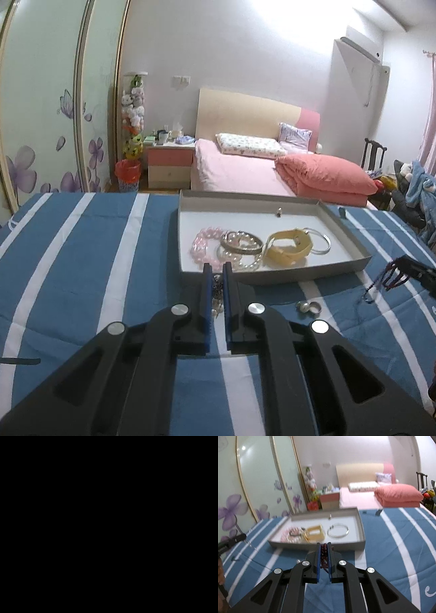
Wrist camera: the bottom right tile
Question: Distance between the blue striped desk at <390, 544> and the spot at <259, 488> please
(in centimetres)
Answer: 140.7 centimetres

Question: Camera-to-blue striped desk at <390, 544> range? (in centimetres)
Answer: 21.0 centimetres

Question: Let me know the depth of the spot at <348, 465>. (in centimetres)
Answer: 173.2 centimetres

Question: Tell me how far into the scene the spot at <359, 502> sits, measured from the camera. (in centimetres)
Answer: 124.0 centimetres

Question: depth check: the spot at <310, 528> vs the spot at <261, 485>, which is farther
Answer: the spot at <261, 485>

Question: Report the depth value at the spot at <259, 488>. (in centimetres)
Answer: 90.7 centimetres

